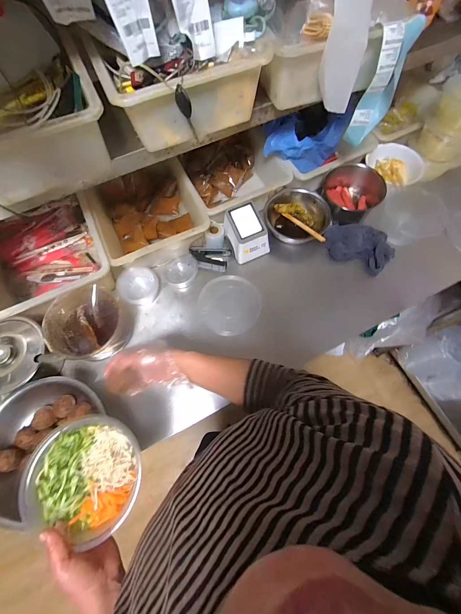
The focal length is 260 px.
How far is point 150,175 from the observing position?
80.7 centimetres

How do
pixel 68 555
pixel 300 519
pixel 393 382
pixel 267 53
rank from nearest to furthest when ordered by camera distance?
pixel 300 519, pixel 68 555, pixel 267 53, pixel 393 382

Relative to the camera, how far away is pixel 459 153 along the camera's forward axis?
2.457 ft

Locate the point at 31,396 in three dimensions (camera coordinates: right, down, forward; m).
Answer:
(-0.446, 0.201, 0.575)

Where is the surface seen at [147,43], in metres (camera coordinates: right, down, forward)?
(-0.119, -0.380, 0.370)

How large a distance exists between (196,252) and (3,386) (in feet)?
1.76

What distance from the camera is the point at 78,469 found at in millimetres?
379

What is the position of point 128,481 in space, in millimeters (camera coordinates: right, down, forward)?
(-154, 265, 390)

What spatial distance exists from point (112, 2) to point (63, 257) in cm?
59.5

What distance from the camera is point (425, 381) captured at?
115.8 cm

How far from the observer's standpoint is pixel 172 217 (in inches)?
31.08

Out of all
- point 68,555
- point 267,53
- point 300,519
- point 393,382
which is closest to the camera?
point 300,519

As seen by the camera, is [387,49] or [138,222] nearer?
[387,49]

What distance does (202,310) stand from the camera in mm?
716

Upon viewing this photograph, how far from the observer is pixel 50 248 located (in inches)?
29.45

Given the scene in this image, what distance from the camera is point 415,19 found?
1.432ft

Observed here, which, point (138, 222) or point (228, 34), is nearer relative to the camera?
point (228, 34)

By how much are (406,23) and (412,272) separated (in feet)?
2.20

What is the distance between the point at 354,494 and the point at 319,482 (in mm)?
30

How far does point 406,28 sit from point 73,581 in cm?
97.3

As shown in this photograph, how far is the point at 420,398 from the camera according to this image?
126.0cm

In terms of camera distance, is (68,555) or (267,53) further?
(267,53)

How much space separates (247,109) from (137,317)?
0.53 metres
